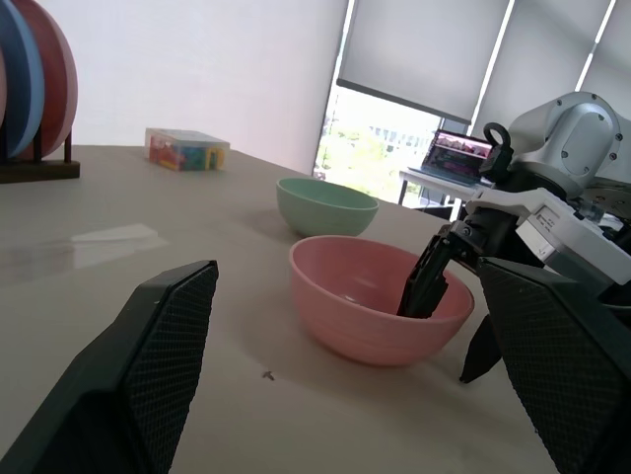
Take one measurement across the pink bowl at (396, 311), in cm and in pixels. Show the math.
Physical size ~ 11.0 cm
Edge pixels: (292, 270), (454, 335)
Size in the image = sqrt((454 - 292)**2 + (335 - 270)**2) = 175 px
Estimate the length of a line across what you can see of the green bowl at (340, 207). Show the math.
Physical size ~ 12.1 cm
Edge pixels: (278, 207), (378, 207)
Size in the image = 378 - 278 = 100 px
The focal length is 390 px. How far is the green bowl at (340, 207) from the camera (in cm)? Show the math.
Distance = focal length * physical size / size in the image = 390 * 12.1 / 100 = 47.2 cm
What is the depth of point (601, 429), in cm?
6.1
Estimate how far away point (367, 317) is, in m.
0.226
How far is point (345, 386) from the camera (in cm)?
23.7
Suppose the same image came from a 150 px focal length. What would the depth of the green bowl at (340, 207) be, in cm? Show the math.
Distance = focal length * physical size / size in the image = 150 * 12.1 / 100 = 18.1 cm
